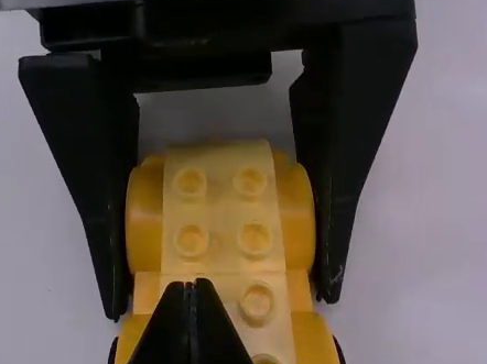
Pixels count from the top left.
What would it take, sideways and vertically, for the arm to point at the yellow block assembly? Reply in plain English.
Aiming the tool tip at the yellow block assembly without moving forward requires 8 millimeters to the right and 6 millimeters up.

How far in front of the end effector tip, along its axis, is the yellow block assembly? Reply in plain English.
The forward offset of the yellow block assembly from the gripper's fingertips along the tool axis is 26 millimeters.

